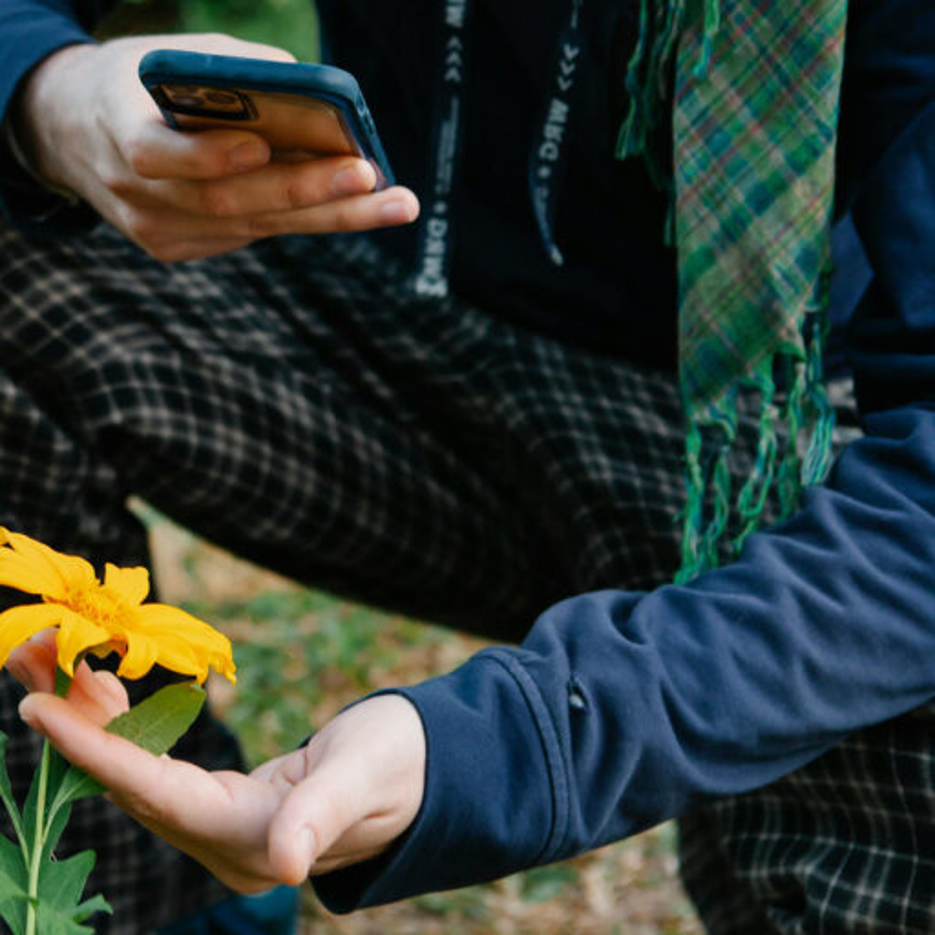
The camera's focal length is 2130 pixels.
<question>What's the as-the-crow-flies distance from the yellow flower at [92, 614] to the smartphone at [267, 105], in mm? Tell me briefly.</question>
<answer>Just about 236 mm.</answer>
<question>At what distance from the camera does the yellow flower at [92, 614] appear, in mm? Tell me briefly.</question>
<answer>Close to 785 mm.</answer>
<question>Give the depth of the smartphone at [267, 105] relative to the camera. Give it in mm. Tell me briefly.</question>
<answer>883 mm.</answer>
